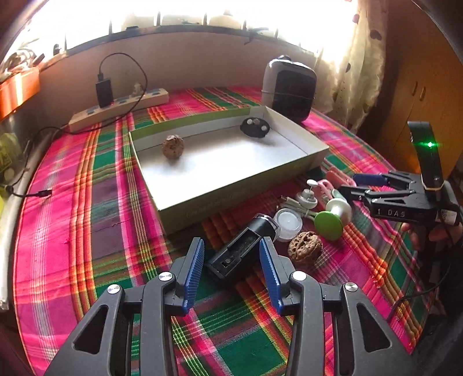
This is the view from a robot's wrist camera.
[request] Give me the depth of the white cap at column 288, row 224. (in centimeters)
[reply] 15.4 centimeters
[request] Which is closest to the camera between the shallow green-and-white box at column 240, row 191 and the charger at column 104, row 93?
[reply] the shallow green-and-white box
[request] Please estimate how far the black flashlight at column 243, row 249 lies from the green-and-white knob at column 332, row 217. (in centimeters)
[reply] 8.9 centimeters
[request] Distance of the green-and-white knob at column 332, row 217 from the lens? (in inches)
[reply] 5.7 inches
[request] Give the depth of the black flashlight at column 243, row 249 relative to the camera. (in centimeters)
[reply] 12.7 centimeters
